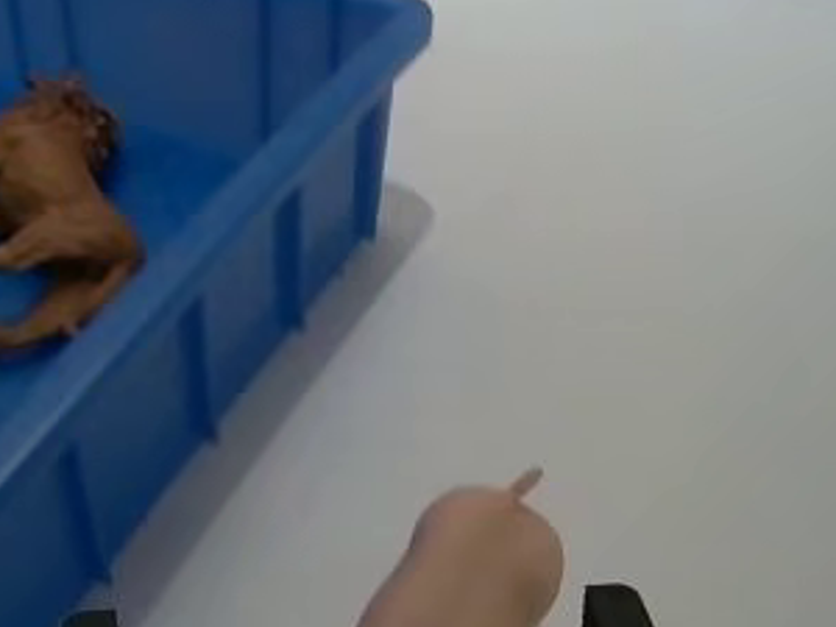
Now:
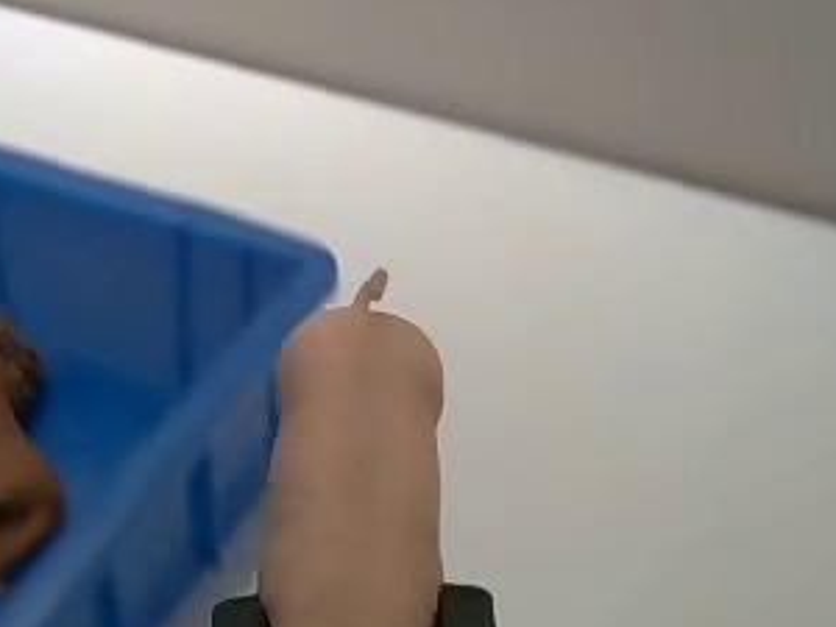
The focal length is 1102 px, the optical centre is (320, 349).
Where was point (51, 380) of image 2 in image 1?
[127, 147]
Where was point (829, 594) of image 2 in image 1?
out of view
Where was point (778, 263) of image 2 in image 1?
out of view
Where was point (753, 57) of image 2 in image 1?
out of view
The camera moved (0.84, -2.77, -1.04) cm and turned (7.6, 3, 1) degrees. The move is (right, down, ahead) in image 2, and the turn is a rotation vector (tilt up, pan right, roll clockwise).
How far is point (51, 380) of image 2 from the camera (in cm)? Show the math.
In image 1: (127, 147)
Lens distortion: small
Corrected for the turn = (127, 147) rotated by (-7.6, -3, -1) degrees = (68, 298)
Shift in y = 298 - 380 = -82 px
Pixels from centre = 298 - 349 = -51 px
Depth = (focal length * move down - pixels from centre * move ahead) / shift = (1102 * (-2.77) - (-51) * (-1.04)) / (-82) = (-3052.54 - 53.04) / (-82) = -3105.58 / (-82) = 37.9 cm
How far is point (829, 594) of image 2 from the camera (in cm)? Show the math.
In image 1: out of view, so can't triangulate
Estimated depth: about 32.6 cm
